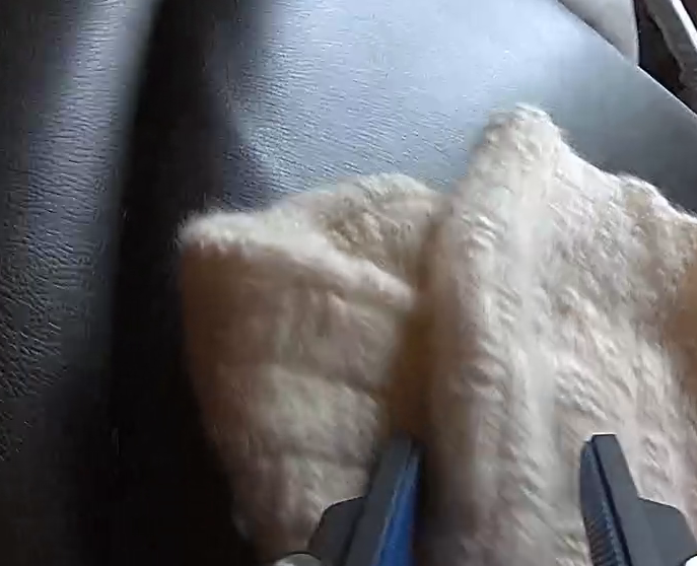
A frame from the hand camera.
Q: I want to know how far the point at (x=518, y=423) is from the camera. (Unit: centimeters)
A: 12.1 cm
Q: What depth does the camera see the sweater located at (x=516, y=388) at, in centimeters?
A: 12.5 cm
Q: Please report how much more distance separates the camera from the point at (x=219, y=112) than from the point at (x=388, y=214). (Unit: centimeters)
A: 4.7 cm
Q: Depth of the point at (x=467, y=403) from the viewer, in centimeters?
A: 12.1 cm
